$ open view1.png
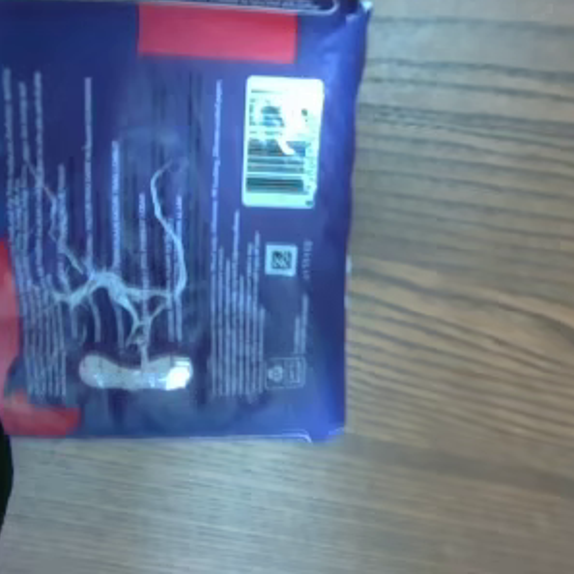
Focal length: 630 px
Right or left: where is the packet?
left
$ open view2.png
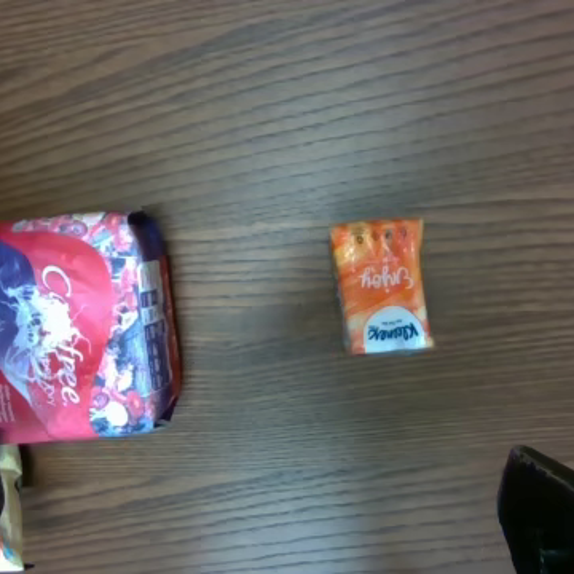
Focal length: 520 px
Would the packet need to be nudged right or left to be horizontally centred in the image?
left
